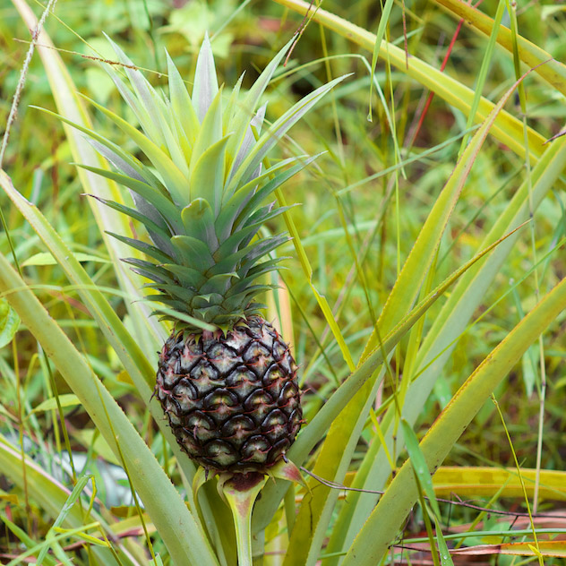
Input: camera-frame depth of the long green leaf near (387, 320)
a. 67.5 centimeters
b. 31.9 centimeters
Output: a
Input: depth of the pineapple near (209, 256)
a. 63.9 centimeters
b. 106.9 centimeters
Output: a
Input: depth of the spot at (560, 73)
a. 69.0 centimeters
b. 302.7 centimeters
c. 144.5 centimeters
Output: a
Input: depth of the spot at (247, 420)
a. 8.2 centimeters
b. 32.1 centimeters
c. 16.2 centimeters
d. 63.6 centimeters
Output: d
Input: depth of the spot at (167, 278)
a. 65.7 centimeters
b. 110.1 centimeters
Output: a
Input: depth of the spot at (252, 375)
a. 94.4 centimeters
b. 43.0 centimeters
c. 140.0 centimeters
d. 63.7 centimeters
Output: d
